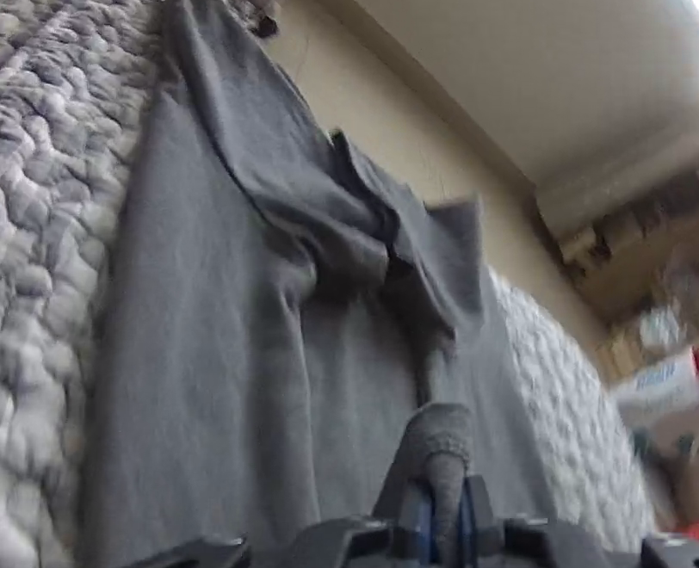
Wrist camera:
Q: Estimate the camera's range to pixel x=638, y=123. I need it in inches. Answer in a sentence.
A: The distance from the camera to pixel x=638, y=123 is 96.3 in.
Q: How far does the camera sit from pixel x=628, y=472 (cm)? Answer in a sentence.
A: The depth of pixel x=628, y=472 is 53.1 cm.
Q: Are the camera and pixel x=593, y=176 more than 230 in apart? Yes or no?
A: No
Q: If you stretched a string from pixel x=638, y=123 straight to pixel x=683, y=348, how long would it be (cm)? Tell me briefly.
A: Straight-line distance, pixel x=638, y=123 to pixel x=683, y=348: 100.3 cm.
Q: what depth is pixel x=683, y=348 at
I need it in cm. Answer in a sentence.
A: Looking through the camera, pixel x=683, y=348 is about 202.1 cm away.
